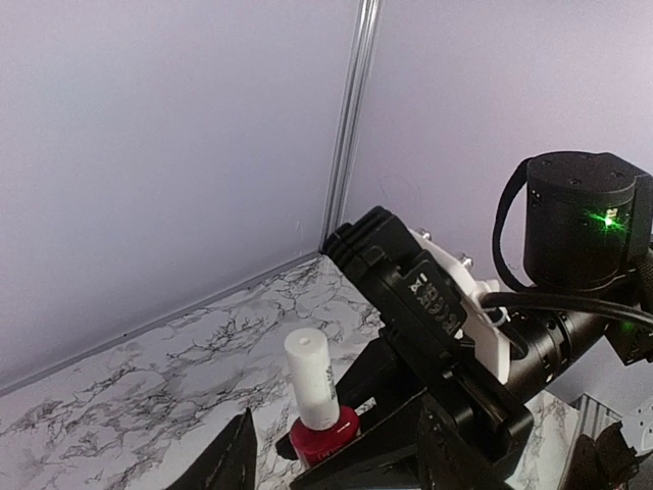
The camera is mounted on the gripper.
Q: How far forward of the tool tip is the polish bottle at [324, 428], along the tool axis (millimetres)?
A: 25 mm
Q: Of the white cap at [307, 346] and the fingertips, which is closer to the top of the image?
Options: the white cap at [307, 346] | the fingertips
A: the white cap at [307, 346]
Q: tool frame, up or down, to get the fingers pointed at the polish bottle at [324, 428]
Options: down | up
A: down
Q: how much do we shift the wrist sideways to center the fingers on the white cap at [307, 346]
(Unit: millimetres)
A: left 9 mm
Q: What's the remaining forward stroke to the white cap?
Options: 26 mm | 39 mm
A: 26 mm
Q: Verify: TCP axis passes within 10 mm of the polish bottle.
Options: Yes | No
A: No
